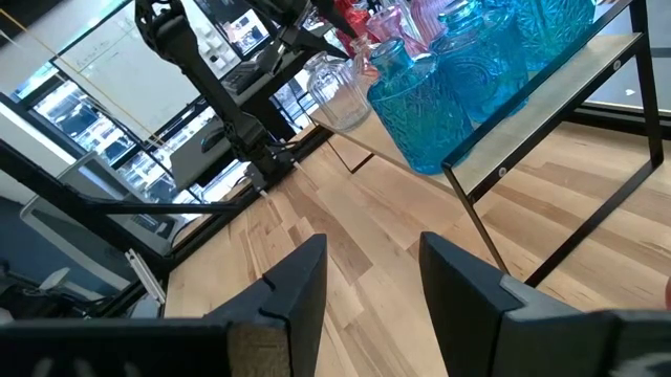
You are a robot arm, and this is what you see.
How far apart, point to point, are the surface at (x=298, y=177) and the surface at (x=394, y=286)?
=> From the surface at (x=298, y=177) to the surface at (x=394, y=286) it is 44.3 centimeters.
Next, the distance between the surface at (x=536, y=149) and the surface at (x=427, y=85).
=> From the surface at (x=536, y=149) to the surface at (x=427, y=85) it is 27.8 centimeters.
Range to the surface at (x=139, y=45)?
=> Looking through the camera, the surface at (x=139, y=45) is about 275.7 centimeters away.
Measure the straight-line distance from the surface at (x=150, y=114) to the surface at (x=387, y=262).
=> The vector from the surface at (x=150, y=114) to the surface at (x=387, y=262) has a length of 317.8 centimeters.
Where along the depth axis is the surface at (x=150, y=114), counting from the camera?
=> In this image, the depth of the surface at (x=150, y=114) is roughly 299.1 centimeters.
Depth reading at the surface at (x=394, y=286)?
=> Measured from the camera, the surface at (x=394, y=286) is 42.2 centimeters away.
